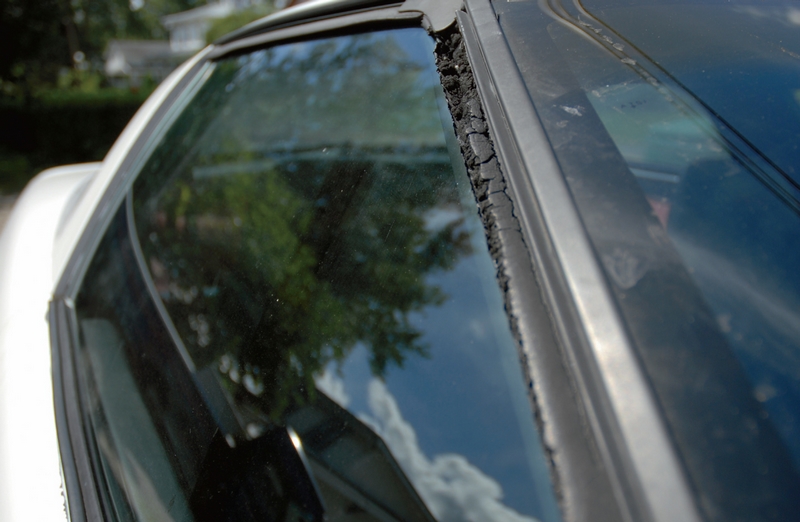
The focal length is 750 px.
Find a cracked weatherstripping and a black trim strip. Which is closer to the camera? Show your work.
Cracked weatherstripping: pixel (488, 192), depth ~ 58.0 cm
Black trim strip: pixel (70, 420), depth ~ 78.7 cm
Depths: 58.0 < 78.7
Closer: cracked weatherstripping
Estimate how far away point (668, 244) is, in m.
0.519
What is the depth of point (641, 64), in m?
0.643
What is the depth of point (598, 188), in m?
0.530
